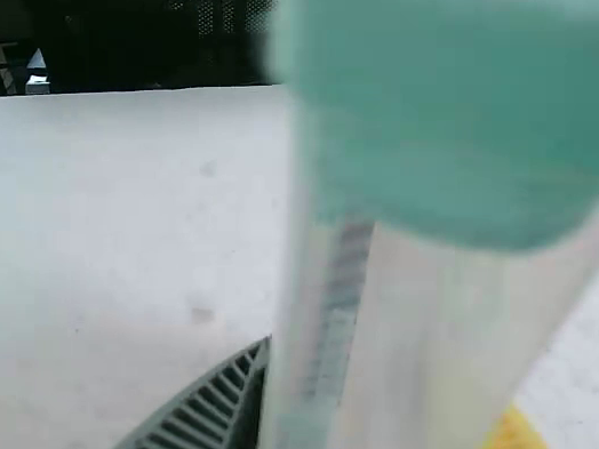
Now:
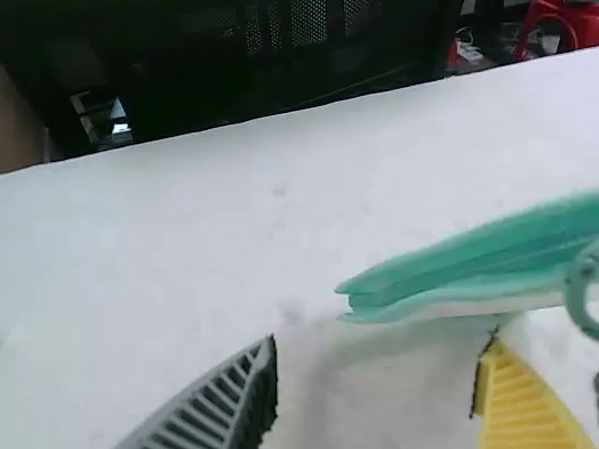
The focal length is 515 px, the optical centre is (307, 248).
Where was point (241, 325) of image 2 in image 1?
[145, 315]
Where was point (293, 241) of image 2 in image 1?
[219, 227]
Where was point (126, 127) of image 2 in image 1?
[44, 80]
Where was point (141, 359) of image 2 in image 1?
[12, 344]
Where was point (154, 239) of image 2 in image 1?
[53, 203]
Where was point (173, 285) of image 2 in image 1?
[67, 259]
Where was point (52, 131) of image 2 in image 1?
out of view
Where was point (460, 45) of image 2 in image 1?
hidden
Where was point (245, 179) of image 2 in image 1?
[172, 152]
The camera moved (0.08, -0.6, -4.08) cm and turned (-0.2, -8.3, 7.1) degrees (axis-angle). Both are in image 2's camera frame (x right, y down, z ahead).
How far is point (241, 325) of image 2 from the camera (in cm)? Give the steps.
In image 1: (145, 315)
Lens distortion: small
With the camera's turn undone = (145, 315) rotated by (0.2, 8.3, -7.1) degrees = (233, 325)
Shift in x = 233 - 241 = -8 px, too small to triangulate
Estimated depth ≈ 32.8 cm
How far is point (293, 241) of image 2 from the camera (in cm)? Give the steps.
In image 1: (219, 227)
Lens distortion: small
With the camera's turn undone = (219, 227) rotated by (0.2, 8.3, -7.1) degrees = (292, 232)
Shift in y = 232 - 241 = -9 px, too small to triangulate
Estimated depth ≈ 37.8 cm
